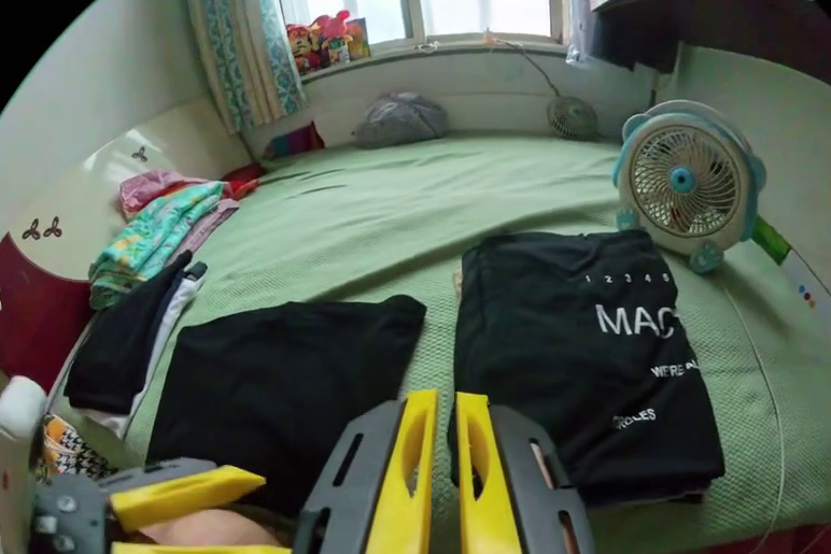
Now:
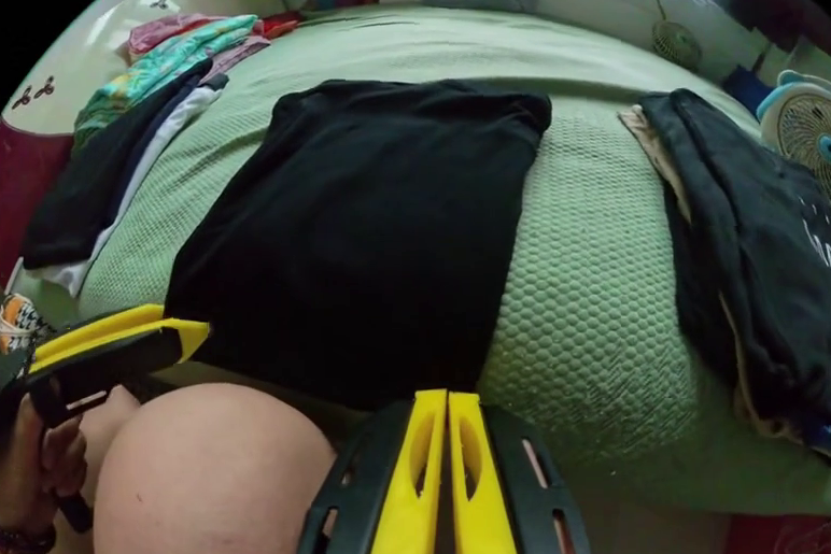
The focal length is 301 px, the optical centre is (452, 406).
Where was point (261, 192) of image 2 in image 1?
[235, 396]
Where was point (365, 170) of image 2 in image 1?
[284, 383]
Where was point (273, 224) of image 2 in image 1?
[243, 420]
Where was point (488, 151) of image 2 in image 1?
[344, 359]
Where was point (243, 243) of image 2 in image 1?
[229, 430]
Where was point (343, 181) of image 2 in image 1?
[274, 392]
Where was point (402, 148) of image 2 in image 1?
[302, 364]
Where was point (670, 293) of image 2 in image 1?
[445, 428]
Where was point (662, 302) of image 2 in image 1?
[438, 436]
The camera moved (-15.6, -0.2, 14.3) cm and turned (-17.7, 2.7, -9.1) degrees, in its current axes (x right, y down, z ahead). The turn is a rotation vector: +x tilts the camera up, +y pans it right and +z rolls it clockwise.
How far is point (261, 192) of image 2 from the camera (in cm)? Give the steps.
Match in image 1: (235, 396)
Lens distortion: too large to triangulate
Depth ≈ 16.9 cm
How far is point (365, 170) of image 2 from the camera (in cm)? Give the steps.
Match in image 1: (284, 383)
Lens distortion: too large to triangulate
Depth ≈ 16.9 cm
